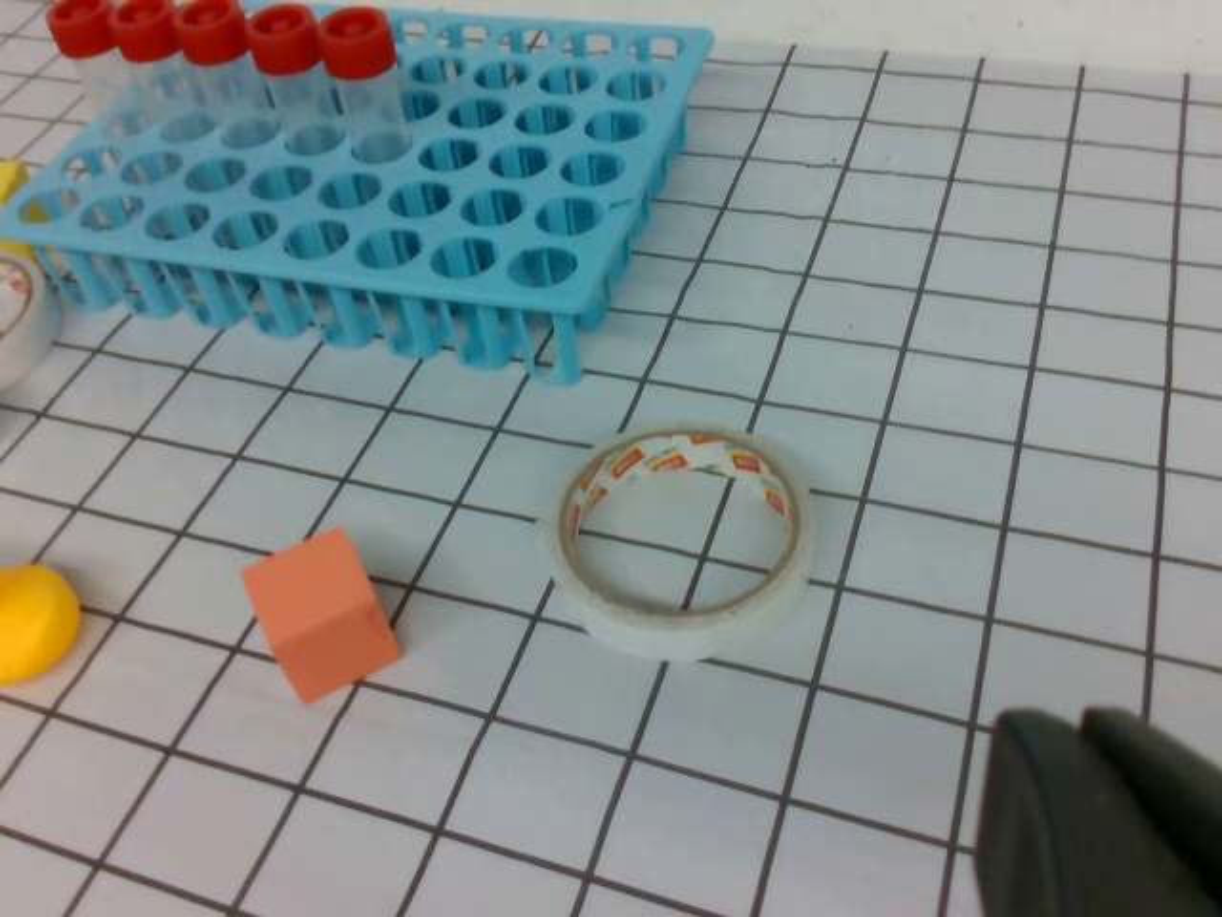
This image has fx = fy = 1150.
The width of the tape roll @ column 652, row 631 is 9.2 cm.
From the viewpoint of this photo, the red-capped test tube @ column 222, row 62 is 50.6 cm away.
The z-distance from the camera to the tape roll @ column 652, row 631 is 37.4 cm.
